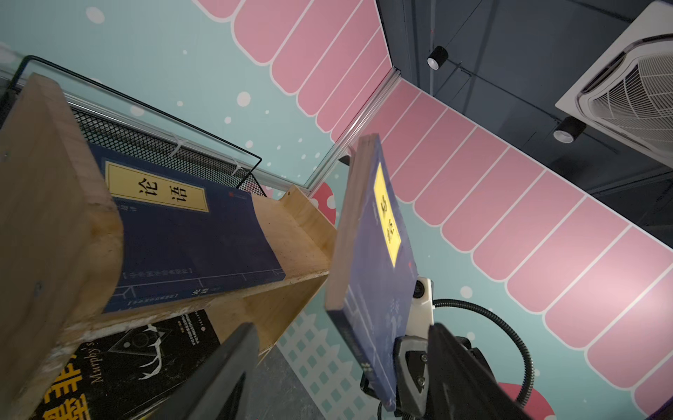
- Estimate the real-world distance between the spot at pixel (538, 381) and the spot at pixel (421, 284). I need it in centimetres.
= 57.9
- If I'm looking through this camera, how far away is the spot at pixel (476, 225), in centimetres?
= 67.8
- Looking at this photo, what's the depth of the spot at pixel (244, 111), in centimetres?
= 51.8
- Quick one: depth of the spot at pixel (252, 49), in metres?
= 0.453
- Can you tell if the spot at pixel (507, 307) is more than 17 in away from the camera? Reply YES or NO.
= YES
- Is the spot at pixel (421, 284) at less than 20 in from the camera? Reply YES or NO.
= YES
